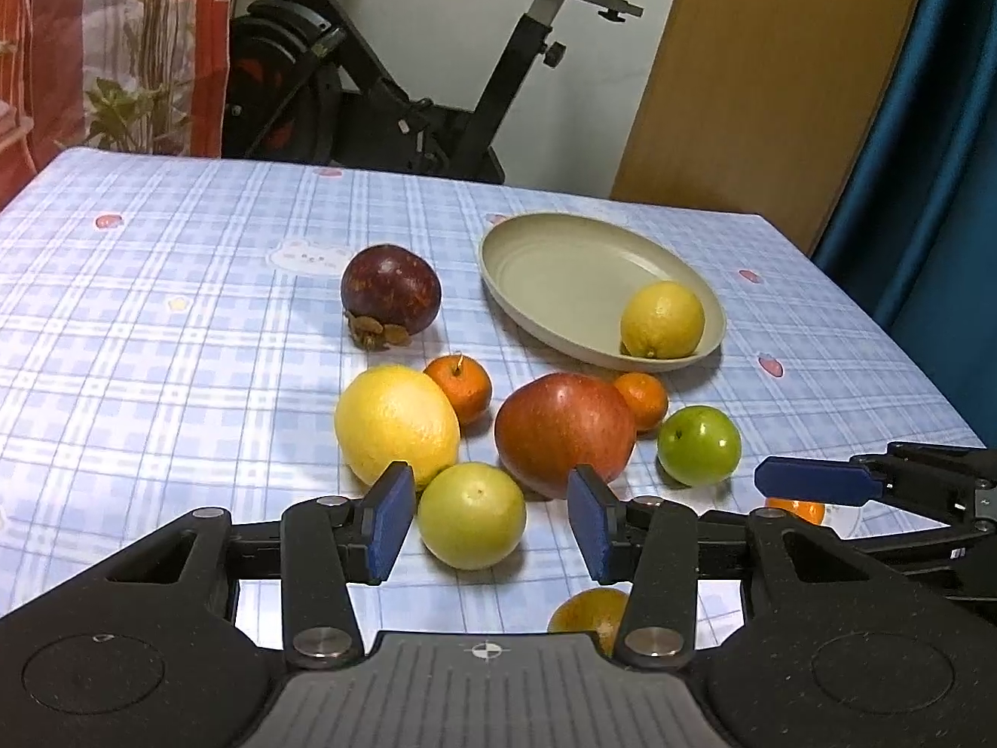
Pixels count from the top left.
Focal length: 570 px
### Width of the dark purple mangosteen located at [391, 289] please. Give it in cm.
~6 cm

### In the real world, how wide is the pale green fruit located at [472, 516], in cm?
~5 cm

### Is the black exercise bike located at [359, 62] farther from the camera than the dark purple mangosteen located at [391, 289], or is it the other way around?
the black exercise bike

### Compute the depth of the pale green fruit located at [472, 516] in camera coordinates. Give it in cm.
~22 cm

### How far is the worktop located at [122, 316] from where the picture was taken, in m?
~0.31 m

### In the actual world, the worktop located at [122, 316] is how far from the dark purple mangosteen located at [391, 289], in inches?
~7 in

